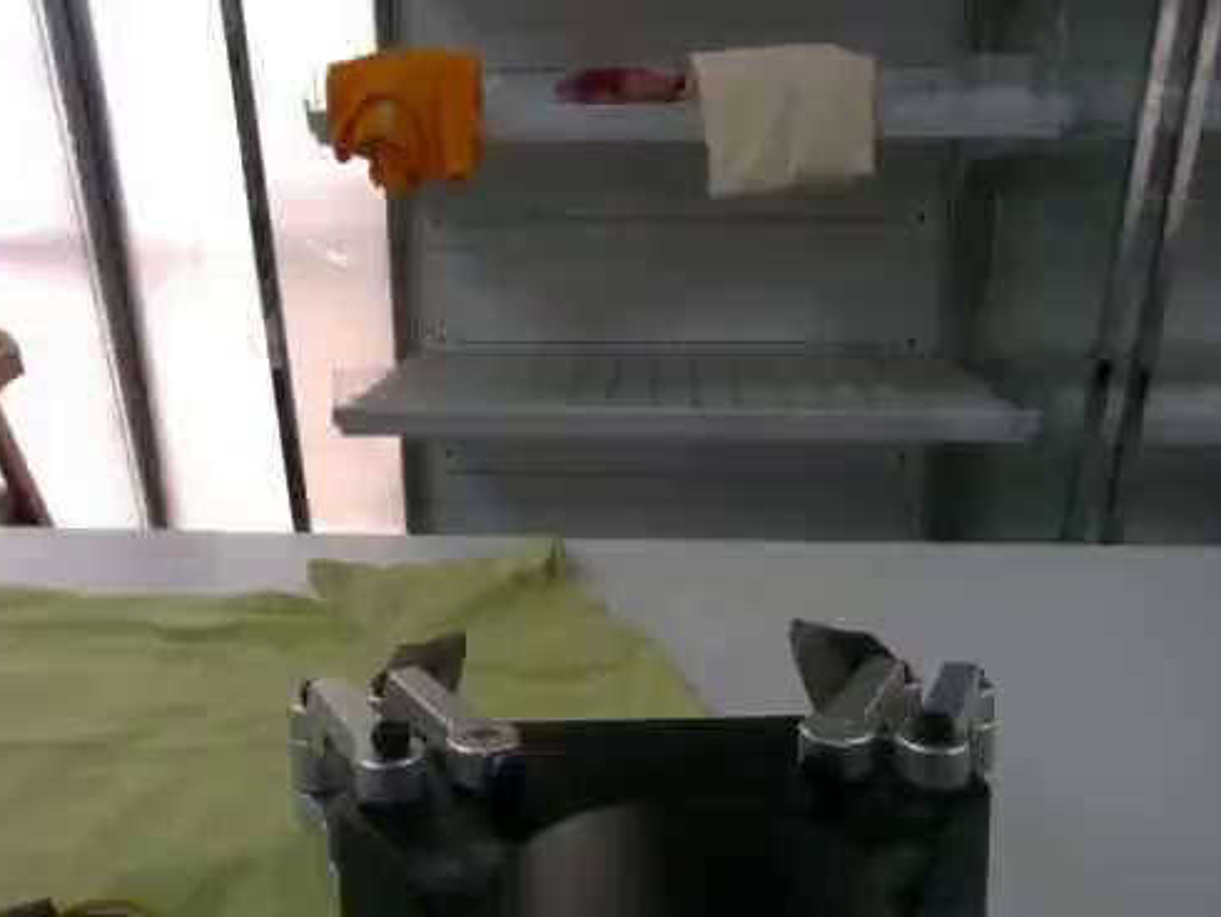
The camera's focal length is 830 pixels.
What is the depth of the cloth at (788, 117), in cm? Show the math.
Real span ≈ 19.1 cm
Edges: (704, 126), (872, 110)
Span in the image = sqrt((872 - 704)^2 + (126 - 110)^2) = 169 px
Depth = focal length * real span / span in the image = 830 * 19.1 / 169 = 93.8 cm
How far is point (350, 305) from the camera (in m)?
1.620
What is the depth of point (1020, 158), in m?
1.187
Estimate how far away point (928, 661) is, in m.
0.397
